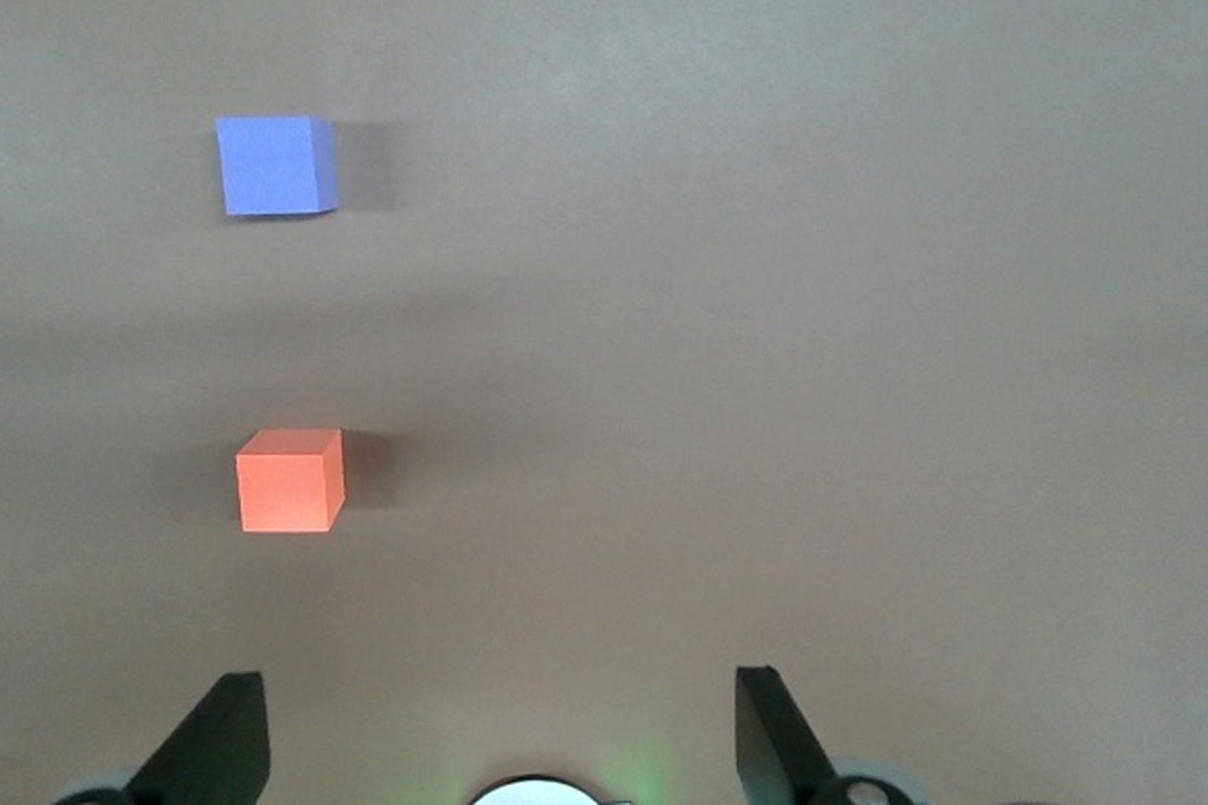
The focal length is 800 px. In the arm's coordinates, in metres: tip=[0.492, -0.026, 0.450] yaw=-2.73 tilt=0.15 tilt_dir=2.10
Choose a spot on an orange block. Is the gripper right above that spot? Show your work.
Orange block: at (291, 480)
Going straight down, the gripper lands at: (522, 311)
Error right in the image: about -0.166 m
Error up in the image: about -0.109 m
Image right, in the arm's axes = (cos(yaw), sin(yaw)) = (cos(-2.73), sin(-2.73)) = (-0.916, -0.400)
Image up, in the arm's axes = (-sin(yaw), cos(yaw)) = (0.400, -0.916)
Move = error right * image right + error up * image up = -0.166 * (-0.916, -0.400) + (-0.109) * (0.400, -0.916) = (0.108, 0.166) m
Goal = tip + move = (0.492, -0.026) + (0.108, 0.166) = (0.600, 0.140) m
Length of the move = sqrt(0.108^2 + 0.166^2) = 0.198 m
Lined up (within 0.02 m)? 0.198 >= 0.02, so no
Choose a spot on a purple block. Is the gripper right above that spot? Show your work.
Purple block: at (274, 165)
Going straight down, the gripper lands at: (522, 311)
Error right in the image: about -0.156 m
Error up in the image: about 0.107 m
Image right, in the arm's axes = (cos(yaw), sin(yaw)) = (cos(-2.73), sin(-2.73)) = (-0.916, -0.400)
Image up, in the arm's axes = (-sin(yaw), cos(yaw)) = (0.400, -0.916)
Move = error right * image right + error up * image up = -0.156 * (-0.916, -0.400) + 0.107 * (0.400, -0.916) = (0.186, -0.036) m
Goal = tip + move = (0.492, -0.026) + (0.186, -0.036) = (0.678, -0.062) m
Length of the move = sqrt(0.186^2 + (-0.036)^2) = 0.189 m
Lined up (within 0.02 m)? 0.189 >= 0.02, so no
